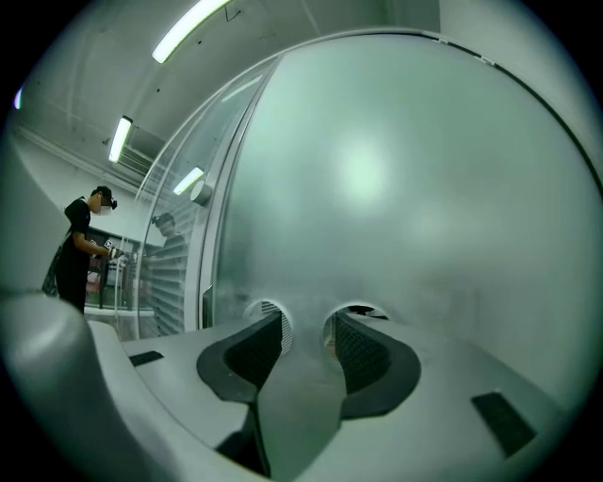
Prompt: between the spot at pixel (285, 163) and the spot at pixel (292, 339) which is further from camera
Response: spot at pixel (285, 163)

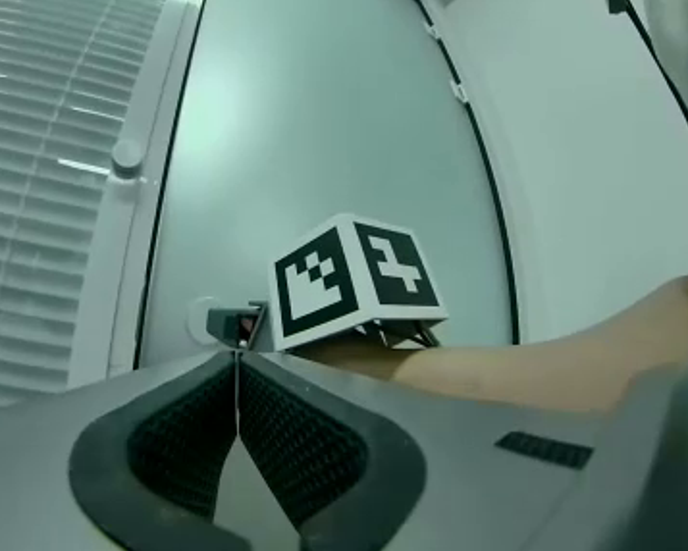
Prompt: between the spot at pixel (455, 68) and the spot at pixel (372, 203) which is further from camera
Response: spot at pixel (455, 68)

